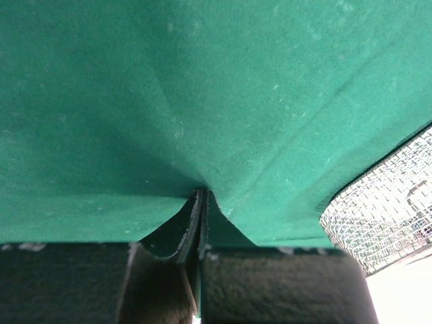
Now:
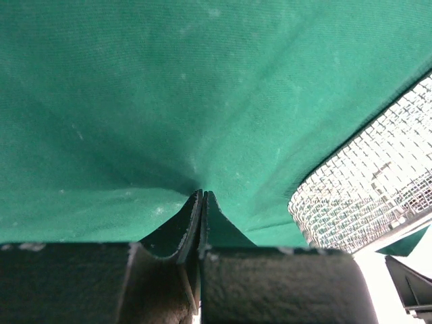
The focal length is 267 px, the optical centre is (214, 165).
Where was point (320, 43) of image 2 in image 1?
[385, 68]
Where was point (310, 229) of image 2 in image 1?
[342, 243]
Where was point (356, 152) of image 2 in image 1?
[392, 170]
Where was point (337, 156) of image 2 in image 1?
[373, 173]
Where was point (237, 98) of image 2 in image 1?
[311, 109]
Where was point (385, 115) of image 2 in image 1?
[421, 137]
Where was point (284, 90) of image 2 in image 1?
[347, 106]
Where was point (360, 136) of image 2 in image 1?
[396, 155]
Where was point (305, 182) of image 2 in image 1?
[339, 196]
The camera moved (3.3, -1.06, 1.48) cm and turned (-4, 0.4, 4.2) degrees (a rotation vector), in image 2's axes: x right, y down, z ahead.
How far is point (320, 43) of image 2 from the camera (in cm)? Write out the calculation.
Same point in image 1: (385, 68)
Lens distortion: small
Without the rotation = (385, 68) rotated by (4, -0.4, -4.2) degrees = (379, 34)
Disparity in x = 379 − 320 = 59 px
Pixels from centre = 379 − 214 = 165 px
Depth = (focal length × move right − pixels from centre × move ahead) / disparity = (267 × 3.3 − 165 × 1.48) / 59 = (881.1 − 244.2) / 59 = 636.9 / 59 = 10.8 cm
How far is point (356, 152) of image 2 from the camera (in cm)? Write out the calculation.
Same point in image 1: (392, 170)
Lens distortion: small
Without the rotation = (392, 170) rotated by (4, -0.4, -4.2) degrees = (389, 138)
Disparity in x = 389 − 356 = 33 px
Pixels from centre = 389 − 214 = 175 px
Depth = (focal length × move right − pixels from centre × move ahead) / disparity = (267 × 3.3 − 175 × 1.48) / 33 = (881.1 − 259) / 33 = 622.1 / 33 = 18.9 cm
